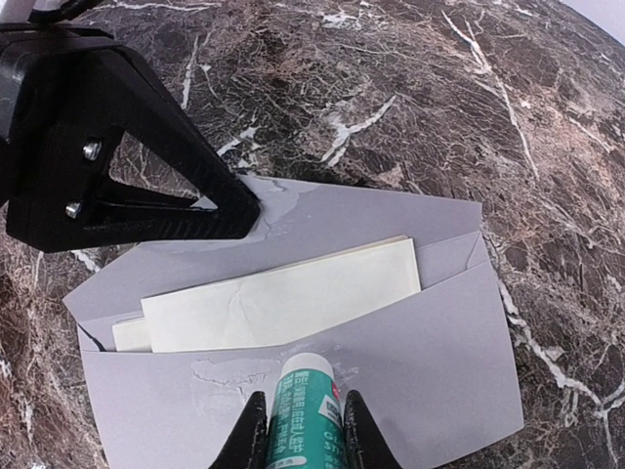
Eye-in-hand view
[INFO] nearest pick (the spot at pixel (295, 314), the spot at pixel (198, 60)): The spot at pixel (295, 314)
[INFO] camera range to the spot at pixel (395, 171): 18 centimetres
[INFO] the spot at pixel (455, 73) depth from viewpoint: 20 centimetres
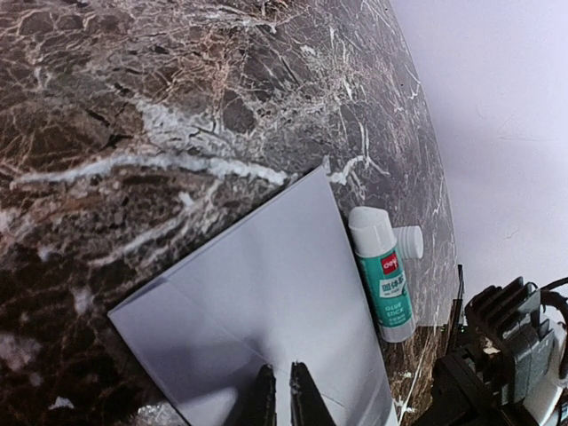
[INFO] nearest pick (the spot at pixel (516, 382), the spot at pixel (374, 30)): The spot at pixel (516, 382)
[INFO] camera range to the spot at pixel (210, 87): 10 centimetres
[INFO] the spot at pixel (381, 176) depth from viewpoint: 21 centimetres
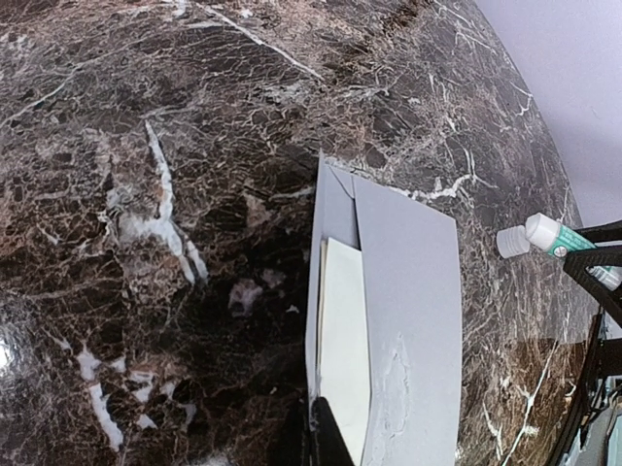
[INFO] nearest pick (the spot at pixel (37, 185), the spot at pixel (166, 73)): The spot at pixel (37, 185)
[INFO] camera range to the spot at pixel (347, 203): 17 centimetres
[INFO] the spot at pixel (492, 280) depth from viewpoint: 23 centimetres
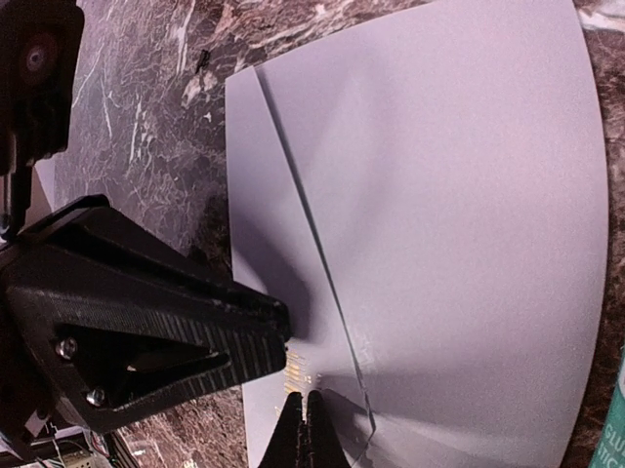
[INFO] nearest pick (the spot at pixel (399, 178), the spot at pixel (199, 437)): The spot at pixel (399, 178)
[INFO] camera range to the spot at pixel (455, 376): 7 centimetres
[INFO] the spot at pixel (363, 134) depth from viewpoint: 8 centimetres
